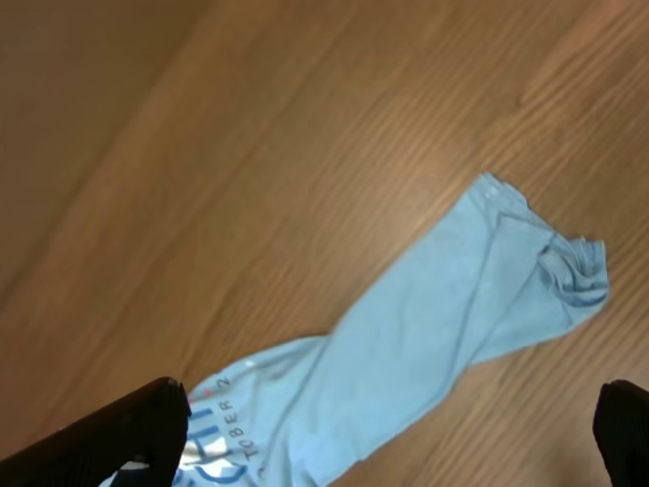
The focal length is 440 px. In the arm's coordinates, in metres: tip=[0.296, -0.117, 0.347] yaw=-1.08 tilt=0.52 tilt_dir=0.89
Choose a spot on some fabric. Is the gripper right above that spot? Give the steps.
Fabric: pixel (495, 284)
Spot straight below the gripper: (469, 293)
Offset right in the picture ≈ 0.025 m
Offset up in the picture ≈ 0.009 m
Picture right, in the arm's axes = (cos(yaw), sin(yaw)) = (cos(-1.08), sin(-1.08)) = (0.471, -0.882)
Picture up, in the arm's axes = (-sin(yaw), cos(yaw)) = (0.882, 0.471)
Move = offset right * picture right + offset up * picture up = 0.025 * (0.471, -0.882) + 0.009 * (0.882, 0.471) = (0.020, -0.018) m
New position = tip + move = (0.296, -0.117) + (0.020, -0.018) = (0.316, -0.135) m
Length of the move = sqrt(0.020^2 + (-0.018)^2) = 0.027 m
Lined up (within 0.02 m)? 0.027 >= 0.02, so no
